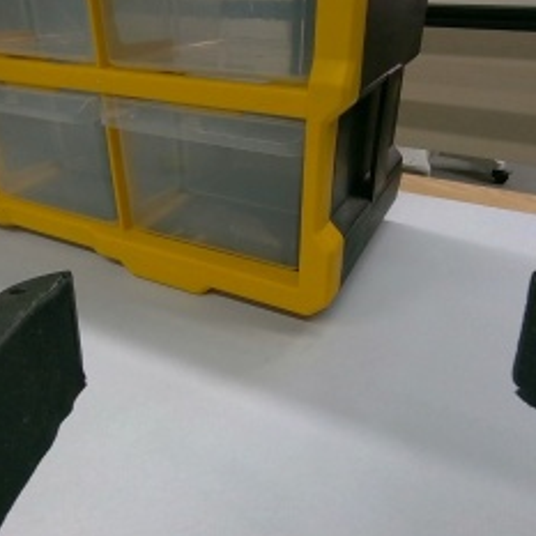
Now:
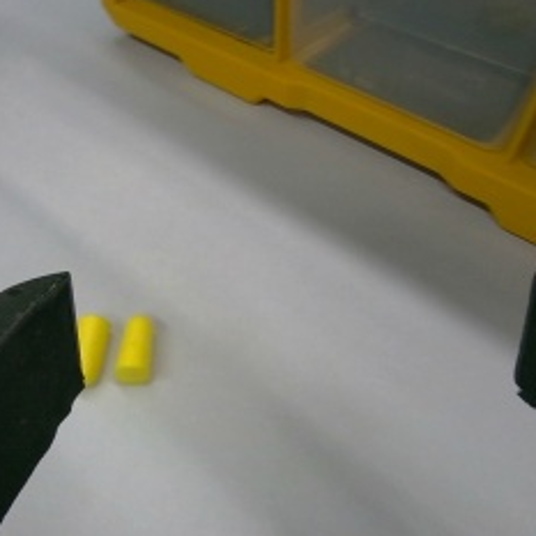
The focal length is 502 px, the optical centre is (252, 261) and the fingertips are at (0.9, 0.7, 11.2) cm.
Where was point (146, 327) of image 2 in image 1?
out of view
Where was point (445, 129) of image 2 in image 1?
[90, 218]
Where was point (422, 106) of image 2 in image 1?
[75, 206]
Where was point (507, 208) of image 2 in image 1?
[132, 260]
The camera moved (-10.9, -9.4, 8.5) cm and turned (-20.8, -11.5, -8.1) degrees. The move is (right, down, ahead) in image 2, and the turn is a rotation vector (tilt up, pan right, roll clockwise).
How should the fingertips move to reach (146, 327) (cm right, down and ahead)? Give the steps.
Same point in image 1: out of view, so can't triangulate
Estimated depth ≈ 17.8 cm
Right of the camera = (x − centre x) × depth ÷ focal length = (146 − 252) × 17.8 ÷ 502 = -3.8 cm
Down from the camera = (y − centre y) × depth ÷ focal length = (327 − 261) × 17.8 ÷ 502 = 2.3 cm
Offset = (right, down, depth) − fingertips = (-3.8, 2.3, 17.8) − (0.9, 0.7, 11.2) = (-4.7, 1.6, 6.6) cm
Between the fingers? no
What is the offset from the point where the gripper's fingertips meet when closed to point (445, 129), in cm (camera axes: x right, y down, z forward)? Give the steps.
Same point in image 1: (90, 218)
Lens distortion: small
Without the rotation = (90, 218) rotated by (20.8, 11.5, 8.1) degrees = (207, 8)
Disparity in x = 207 − 445 = -238 px
Pixels from centre = 207 − 252 = -45 px
Depth = (focal length × move right − pixels from centre × move ahead) ÷ disparity = (502 × (-10.9) − (-45) × 8.5) ÷ (-238) = (-5471.8 − (-382.5)) ÷ (-238) = -5089.3 ÷ (-238) = 21.4 cm
Right of the camera = (x − centre x) × depth ÷ focal length = (445 − 252) × 21.4 ÷ 502 = 8.2 cm
Down from the camera = (y − centre y) × depth ÷ focal length = (129 − 261) × 21.4 ÷ 502 = -5.6 cm
Offset = (right, down, depth) − fingertips = (8.2, -5.6, 21.4) − (0.9, 0.7, 11.2) = (7.3, -6.3, 10.2) cm
Between the fingers? no
